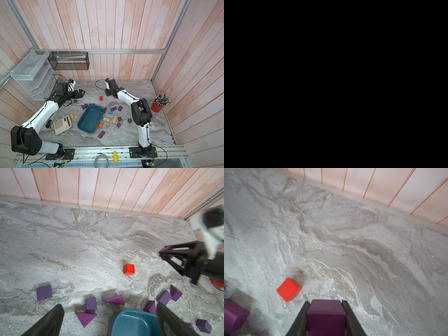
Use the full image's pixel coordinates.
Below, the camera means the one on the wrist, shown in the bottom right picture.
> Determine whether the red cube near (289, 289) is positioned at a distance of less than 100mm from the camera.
Nope
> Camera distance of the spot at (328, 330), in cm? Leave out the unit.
6.8
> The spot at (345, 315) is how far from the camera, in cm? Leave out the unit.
7.1
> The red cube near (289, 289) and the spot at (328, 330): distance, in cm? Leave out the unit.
13.1
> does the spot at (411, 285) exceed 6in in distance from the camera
Yep
